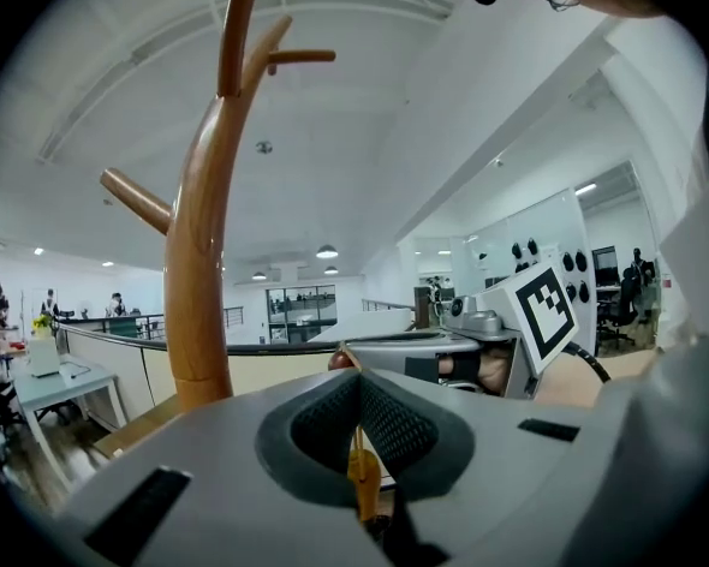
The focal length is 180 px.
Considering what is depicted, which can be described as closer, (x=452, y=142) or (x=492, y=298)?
(x=492, y=298)

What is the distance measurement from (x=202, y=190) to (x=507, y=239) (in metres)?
4.02

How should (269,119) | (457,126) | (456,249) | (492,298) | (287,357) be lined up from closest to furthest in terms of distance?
(492,298) < (287,357) < (457,126) < (269,119) < (456,249)

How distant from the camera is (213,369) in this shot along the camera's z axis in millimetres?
77

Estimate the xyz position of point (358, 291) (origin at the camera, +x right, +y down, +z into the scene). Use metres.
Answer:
(0.129, 0.239, 5.502)

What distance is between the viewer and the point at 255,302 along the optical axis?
18.492ft

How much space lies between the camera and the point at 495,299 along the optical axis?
0.12 m

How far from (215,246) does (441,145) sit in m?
2.01

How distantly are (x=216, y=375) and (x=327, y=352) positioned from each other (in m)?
0.85

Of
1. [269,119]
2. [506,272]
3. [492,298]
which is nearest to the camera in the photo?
[492,298]

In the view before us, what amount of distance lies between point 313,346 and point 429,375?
847 mm

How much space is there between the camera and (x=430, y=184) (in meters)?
1.70

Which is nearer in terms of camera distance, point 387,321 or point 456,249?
point 387,321

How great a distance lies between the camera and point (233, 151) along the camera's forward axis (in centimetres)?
9.4

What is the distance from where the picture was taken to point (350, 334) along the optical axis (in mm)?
2429

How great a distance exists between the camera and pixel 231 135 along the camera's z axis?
0.289ft

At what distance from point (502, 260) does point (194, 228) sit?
13.464ft

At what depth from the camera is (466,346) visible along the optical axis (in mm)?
113

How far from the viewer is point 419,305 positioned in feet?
8.23

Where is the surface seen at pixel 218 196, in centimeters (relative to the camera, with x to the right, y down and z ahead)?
(-8.1, -5.1, 8.6)

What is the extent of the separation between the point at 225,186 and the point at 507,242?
4.00 metres

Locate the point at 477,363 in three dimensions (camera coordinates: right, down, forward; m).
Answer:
(0.093, 0.061, 0.115)

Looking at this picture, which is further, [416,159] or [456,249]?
[456,249]
